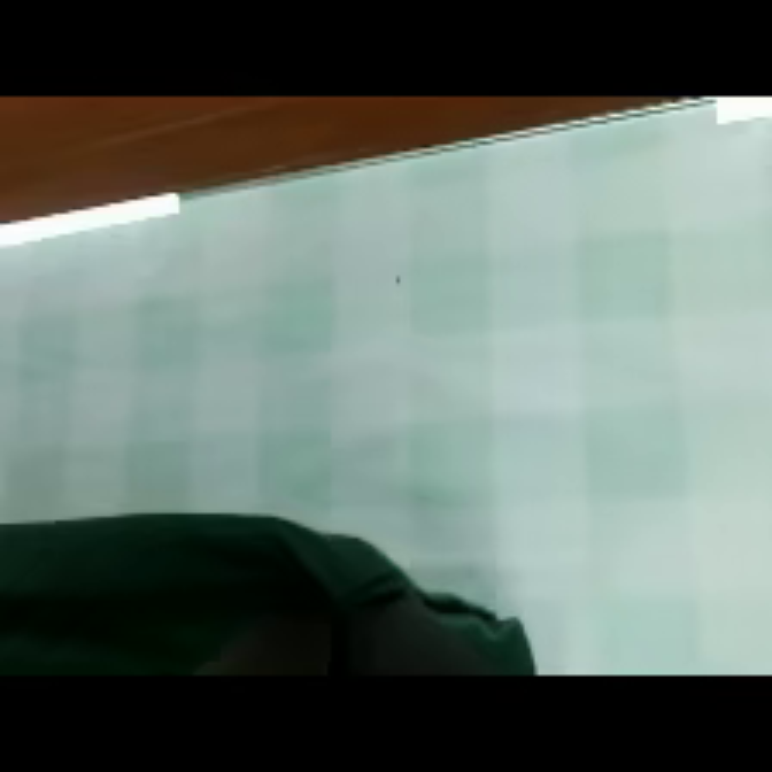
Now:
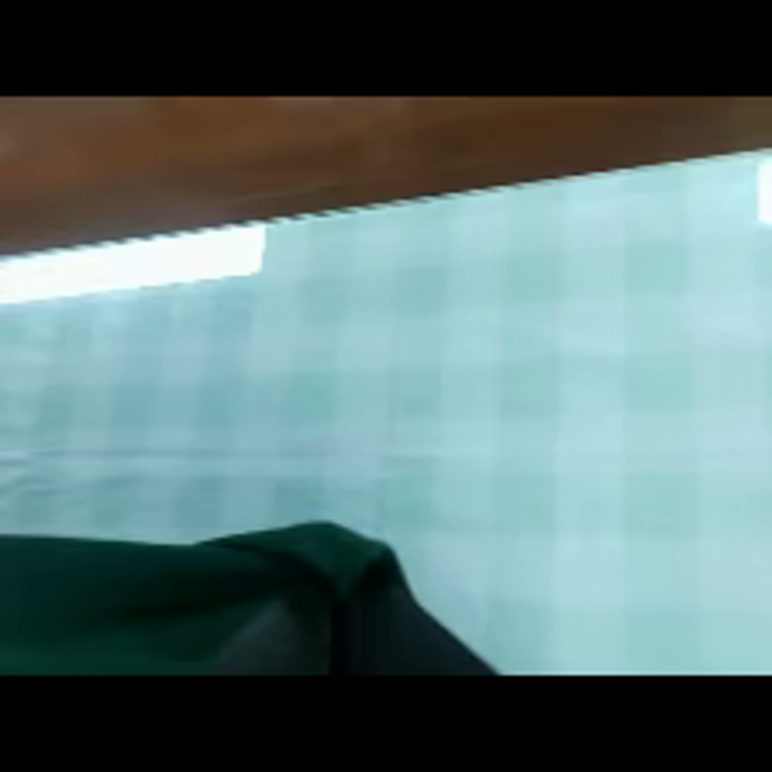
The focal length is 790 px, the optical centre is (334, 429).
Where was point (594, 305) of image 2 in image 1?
[544, 339]
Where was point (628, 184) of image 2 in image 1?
[584, 149]
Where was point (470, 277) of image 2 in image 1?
[367, 300]
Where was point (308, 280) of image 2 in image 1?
[148, 311]
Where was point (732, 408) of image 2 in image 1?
[757, 502]
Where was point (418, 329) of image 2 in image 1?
[300, 381]
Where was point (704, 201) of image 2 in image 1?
[697, 172]
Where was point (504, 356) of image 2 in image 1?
[421, 421]
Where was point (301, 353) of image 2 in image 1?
[144, 419]
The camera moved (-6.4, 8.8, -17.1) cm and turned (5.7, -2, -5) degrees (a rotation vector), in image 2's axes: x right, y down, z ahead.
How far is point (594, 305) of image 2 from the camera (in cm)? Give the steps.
Same point in image 1: (544, 339)
Lens distortion: small
With the camera's turn undone = (544, 339) rotated by (-5.7, 2, 5) degrees = (576, 437)
Shift in y = 437 − 305 = 132 px
Pixels from centre = 437 − 429 = 8 px
Depth = (focal length × move down − pixels from centre × move ahead) / shift = (790 × 8.8 − 8 × (-17.1)) / 132 = (6952 − (-136.8)) / 132 = 7088.8 / 132 = 53.7 cm
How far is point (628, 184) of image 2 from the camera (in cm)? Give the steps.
Same point in image 1: (584, 149)
Lens distortion: small
With the camera's turn undone = (584, 149) rotated by (-5.7, 2, 5) degrees = (627, 255)
Shift in y = 255 − 184 = 71 px
Pixels from centre = 255 − 429 = -174 px
Depth = (focal length × move down − pixels from centre × move ahead) / shift = (790 × 8.8 − (-174) × (-17.1)) / 71 = (6952 − 2975.4) / 71 = 3976.6 / 71 = 56.0 cm
